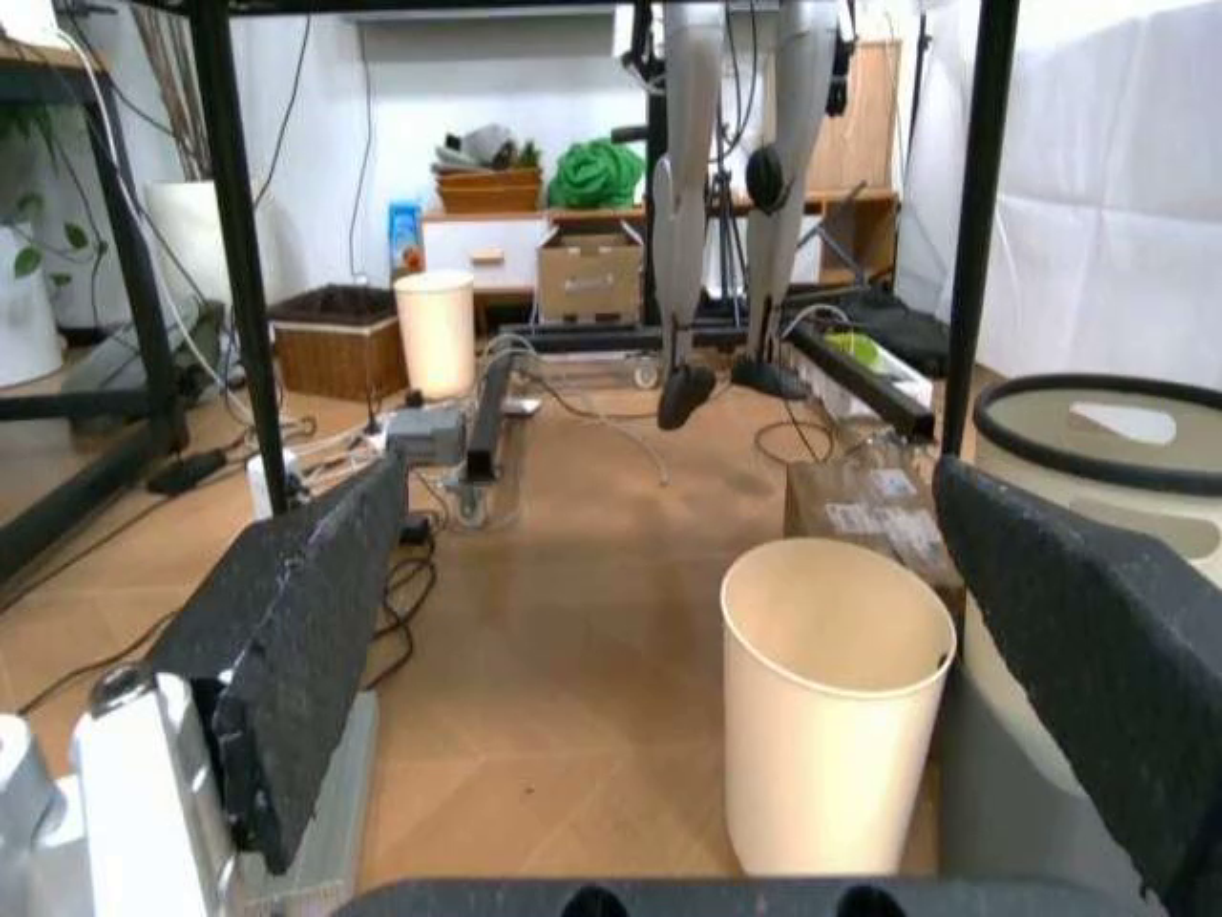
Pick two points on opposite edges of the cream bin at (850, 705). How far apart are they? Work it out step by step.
Real span ≈ 19.8 cm
Opposite edges: (724, 708), (938, 704)
Span in pixels = √((938 - 724)² + (708 - 704)²) = 214 px
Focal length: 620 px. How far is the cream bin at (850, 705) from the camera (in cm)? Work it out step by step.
Depth = focal length × real span / span in pixels = 620 × 19.8 / 214 = 57.4 cm
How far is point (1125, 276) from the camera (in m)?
1.418
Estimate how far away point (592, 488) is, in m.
1.454
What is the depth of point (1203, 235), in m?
1.253
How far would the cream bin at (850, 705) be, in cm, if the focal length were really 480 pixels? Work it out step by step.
Depth = focal length × real span / span in pixels = 480 × 19.8 / 214 = 44.4 cm
